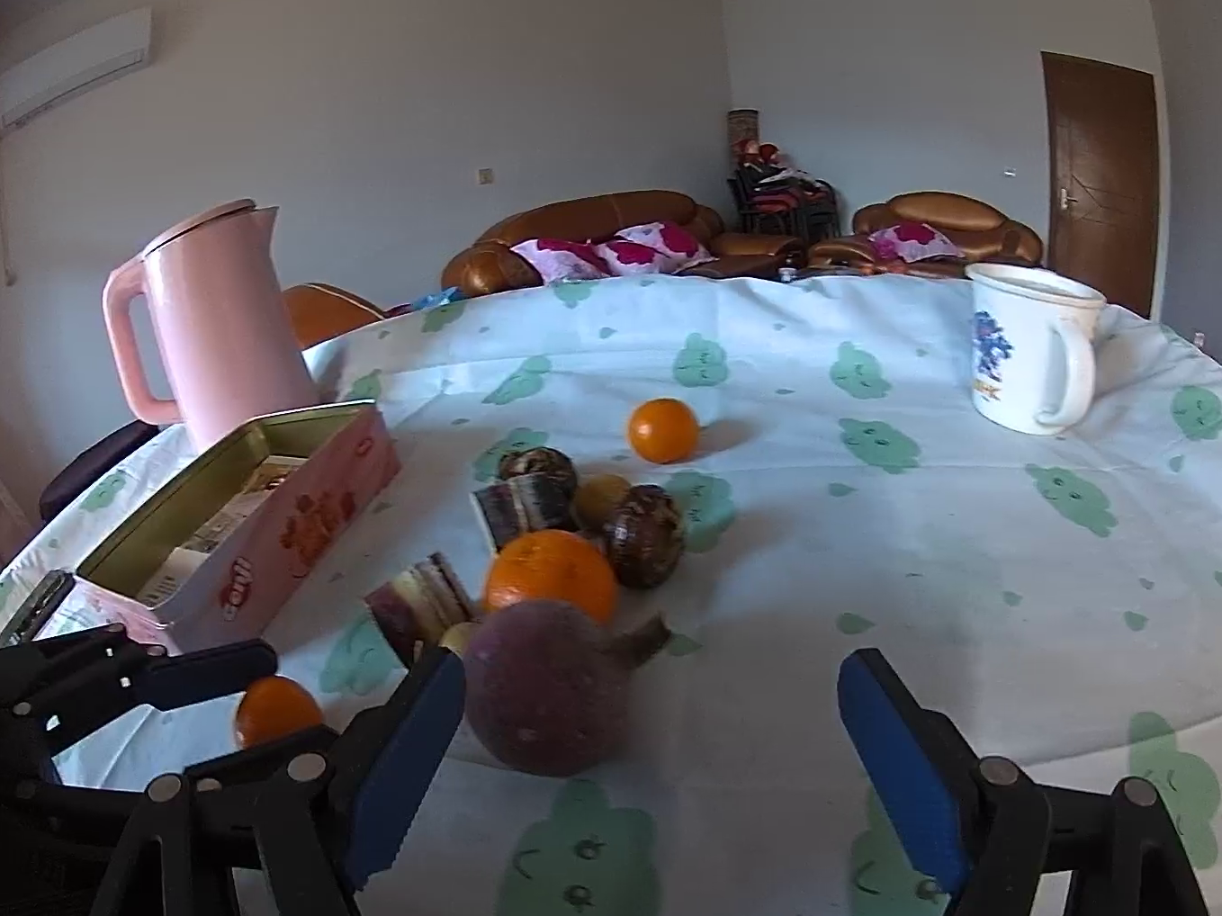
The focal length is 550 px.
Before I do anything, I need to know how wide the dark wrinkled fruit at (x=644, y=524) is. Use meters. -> 0.030 m
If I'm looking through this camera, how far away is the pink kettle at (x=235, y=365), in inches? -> 14.3 in
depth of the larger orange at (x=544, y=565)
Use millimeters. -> 186 mm
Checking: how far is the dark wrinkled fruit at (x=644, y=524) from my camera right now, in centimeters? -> 20.4 cm
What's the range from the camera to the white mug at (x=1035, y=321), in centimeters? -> 25.4 cm
